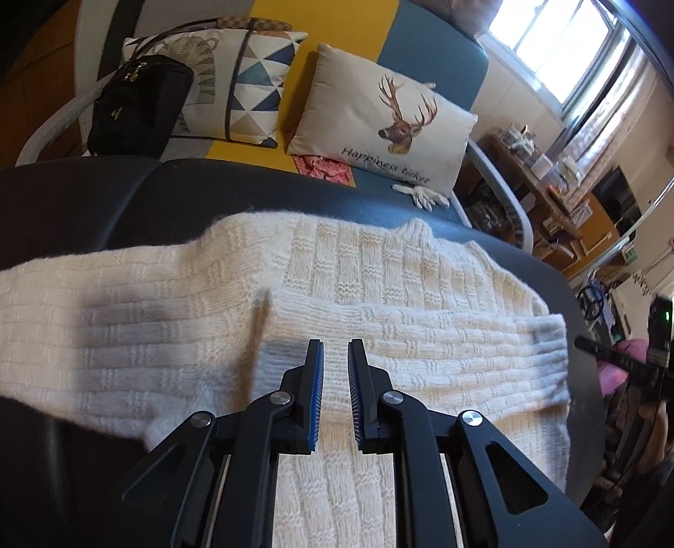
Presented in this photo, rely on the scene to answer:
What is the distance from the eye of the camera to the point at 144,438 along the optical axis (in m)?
0.098

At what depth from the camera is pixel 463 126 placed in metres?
0.596

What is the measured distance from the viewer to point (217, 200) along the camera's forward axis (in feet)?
0.696

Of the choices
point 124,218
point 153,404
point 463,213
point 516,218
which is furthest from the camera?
point 463,213

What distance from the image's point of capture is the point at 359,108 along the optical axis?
0.523 m

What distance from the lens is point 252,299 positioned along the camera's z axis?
0.166m

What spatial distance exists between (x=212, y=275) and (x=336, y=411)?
0.386 ft

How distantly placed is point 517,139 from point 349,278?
4.055ft

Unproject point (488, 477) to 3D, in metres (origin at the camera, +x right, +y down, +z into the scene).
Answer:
(0.038, 0.048, 0.041)

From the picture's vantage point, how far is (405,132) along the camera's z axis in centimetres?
57.0

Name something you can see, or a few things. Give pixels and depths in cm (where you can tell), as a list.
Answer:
- dark table (105, 202)
- deer cushion (379, 122): 54.7 cm
- black bag (135, 105)
- triangle-pattern cushion (227, 84): 42.4 cm
- cream knitted sweater (379, 278): 21.4 cm
- white glove (421, 194): 68.6 cm

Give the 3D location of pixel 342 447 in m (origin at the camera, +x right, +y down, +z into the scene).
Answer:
(0.006, 0.101, 0.136)

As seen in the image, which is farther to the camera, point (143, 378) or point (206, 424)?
point (143, 378)

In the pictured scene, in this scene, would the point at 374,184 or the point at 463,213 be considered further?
the point at 463,213

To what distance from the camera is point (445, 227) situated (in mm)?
309

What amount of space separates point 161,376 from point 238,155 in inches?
22.58

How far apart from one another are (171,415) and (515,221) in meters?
0.749

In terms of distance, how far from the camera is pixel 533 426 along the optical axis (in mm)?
184
